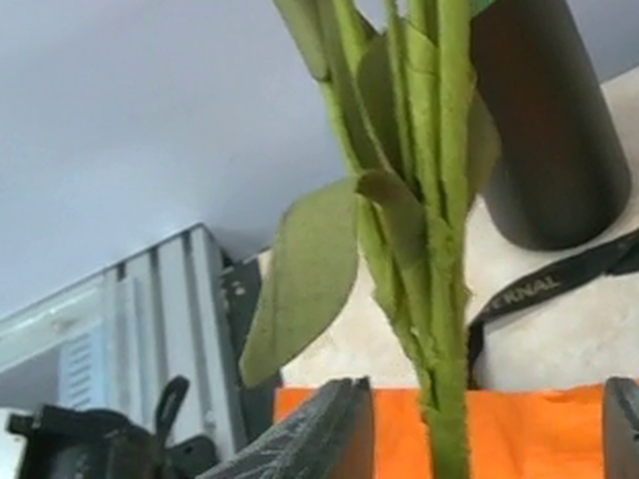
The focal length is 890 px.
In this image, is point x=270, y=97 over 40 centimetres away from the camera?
Yep.
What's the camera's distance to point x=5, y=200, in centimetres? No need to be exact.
Looking through the camera, point x=5, y=200 is about 72 centimetres away.
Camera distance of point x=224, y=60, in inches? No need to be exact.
The estimated depth of point x=224, y=60 from the camera is 26 inches.
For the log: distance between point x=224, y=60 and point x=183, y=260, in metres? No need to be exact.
The actual distance between point x=224, y=60 and point x=183, y=260 is close to 0.17 metres.
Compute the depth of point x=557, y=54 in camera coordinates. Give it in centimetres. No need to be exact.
Looking through the camera, point x=557, y=54 is about 48 centimetres away.
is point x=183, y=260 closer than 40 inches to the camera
Yep.
